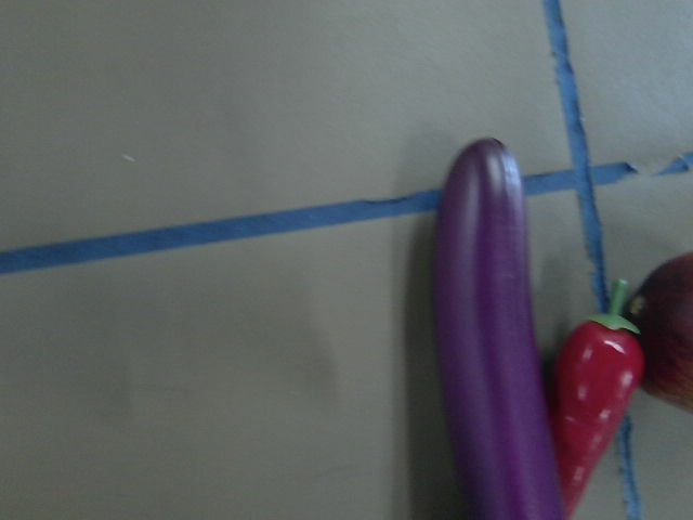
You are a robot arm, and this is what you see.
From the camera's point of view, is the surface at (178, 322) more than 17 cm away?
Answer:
yes
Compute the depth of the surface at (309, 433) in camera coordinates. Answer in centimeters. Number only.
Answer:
23
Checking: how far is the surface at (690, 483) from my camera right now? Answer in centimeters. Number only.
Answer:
25
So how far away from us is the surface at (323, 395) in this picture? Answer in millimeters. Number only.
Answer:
229
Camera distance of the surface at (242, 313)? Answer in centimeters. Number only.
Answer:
23
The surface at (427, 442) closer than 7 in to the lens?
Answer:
no
